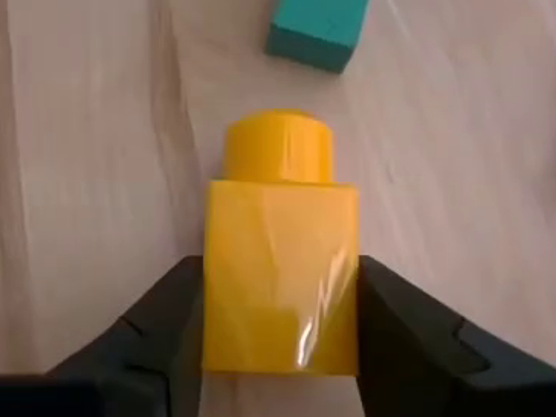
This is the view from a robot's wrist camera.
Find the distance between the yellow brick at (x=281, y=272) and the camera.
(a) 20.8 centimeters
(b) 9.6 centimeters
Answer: b
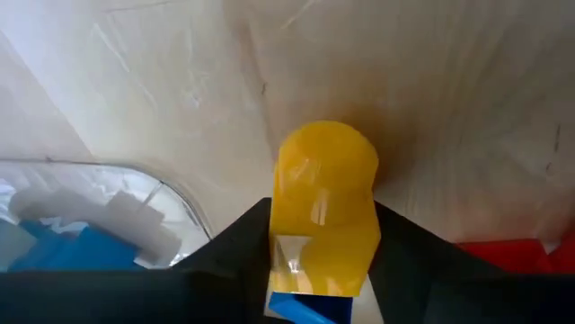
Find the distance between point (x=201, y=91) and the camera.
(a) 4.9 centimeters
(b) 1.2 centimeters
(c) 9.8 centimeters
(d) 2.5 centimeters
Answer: c
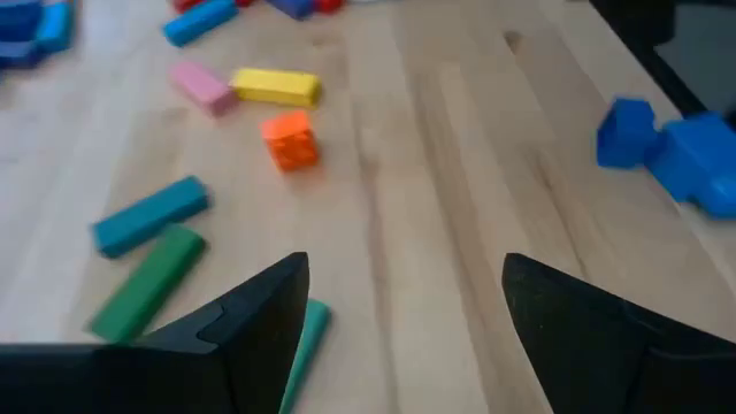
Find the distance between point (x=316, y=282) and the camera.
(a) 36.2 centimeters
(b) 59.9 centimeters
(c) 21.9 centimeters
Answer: c
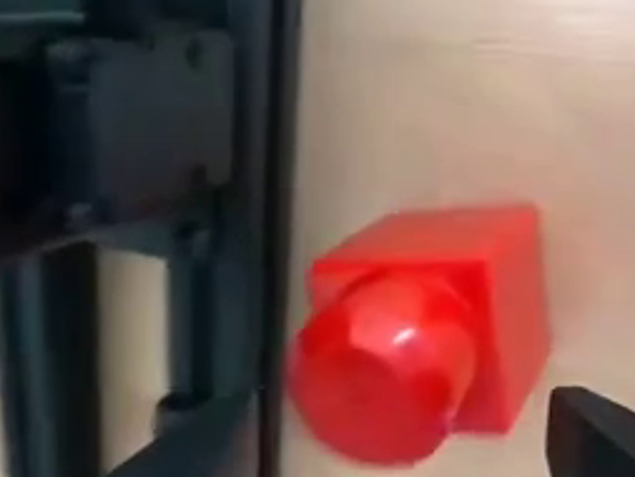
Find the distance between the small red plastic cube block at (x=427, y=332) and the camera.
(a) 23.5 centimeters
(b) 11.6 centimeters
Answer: b
